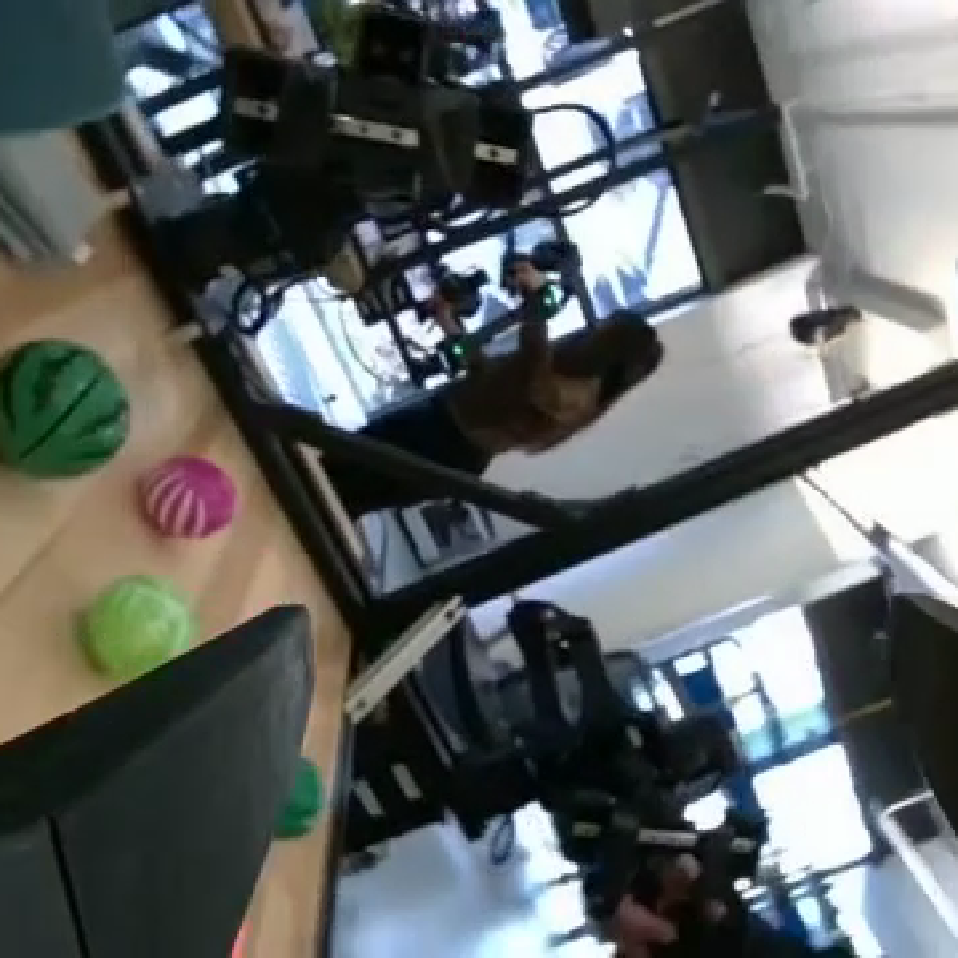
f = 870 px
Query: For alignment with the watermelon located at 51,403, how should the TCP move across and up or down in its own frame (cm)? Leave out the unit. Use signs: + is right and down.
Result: -21, 4
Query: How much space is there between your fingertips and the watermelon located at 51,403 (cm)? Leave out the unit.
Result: 34
